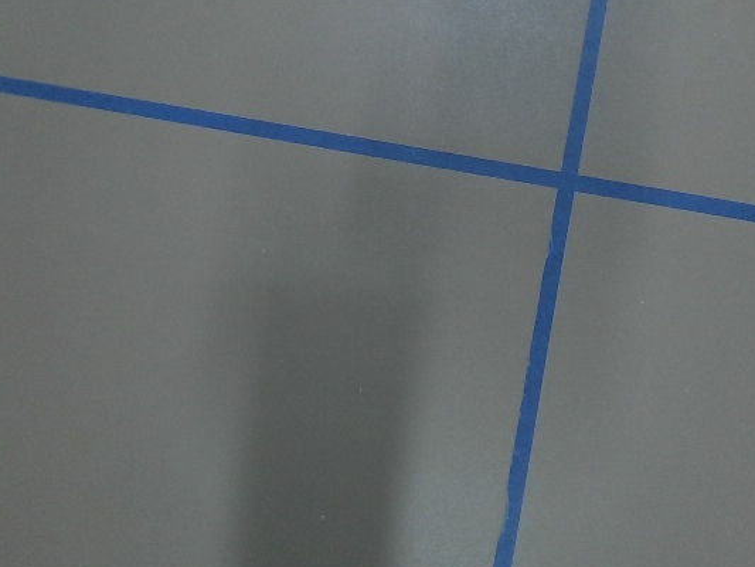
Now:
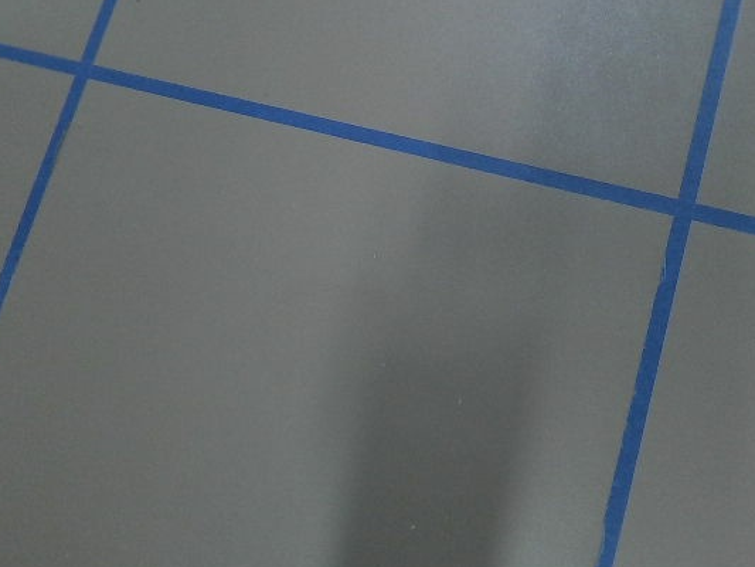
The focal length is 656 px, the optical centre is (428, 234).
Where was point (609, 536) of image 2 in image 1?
[514, 503]
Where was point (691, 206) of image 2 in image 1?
[574, 177]
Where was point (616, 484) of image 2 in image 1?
[517, 453]
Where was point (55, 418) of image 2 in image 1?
out of view
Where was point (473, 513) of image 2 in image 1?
[382, 497]
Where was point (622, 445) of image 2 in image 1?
[521, 416]
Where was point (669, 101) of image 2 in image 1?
[548, 74]
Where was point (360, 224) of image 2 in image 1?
[246, 219]
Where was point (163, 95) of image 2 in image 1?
[19, 94]
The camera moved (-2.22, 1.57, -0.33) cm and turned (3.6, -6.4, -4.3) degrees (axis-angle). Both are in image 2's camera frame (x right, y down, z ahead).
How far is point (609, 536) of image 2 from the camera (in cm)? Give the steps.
In image 1: (514, 503)
Lens distortion: small
With the camera's turn undone = (514, 503) rotated by (-3.6, 6.4, 4.3) degrees = (570, 567)
Parallax in x = 570 - 609 = -39 px
Pixels from centre = 570 - 428 = 142 px
Depth = (focal length · move right - pixels from centre · move ahead) / parallax = (656 · (-2.22) - 142 · (-0.33)) / (-39) = (-1456.32 - (-46.86)) / (-39) = -1409.46 / (-39) = 36.1 cm
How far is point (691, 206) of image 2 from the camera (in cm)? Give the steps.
In image 1: (574, 177)
Lens distortion: small
With the camera's turn undone = (574, 177) rotated by (-3.6, 6.4, 4.3) degrees = (655, 231)
Parallax in x = 655 - 691 = -36 px
Pixels from centre = 655 - 428 = 227 px
Depth = (focal length · move right - pixels from centre · move ahead) / parallax = (656 · (-2.22) - 227 · (-0.33)) / (-36) = (-1456.32 - (-74.91)) / (-36) = -1381.41 / (-36) = 38.4 cm
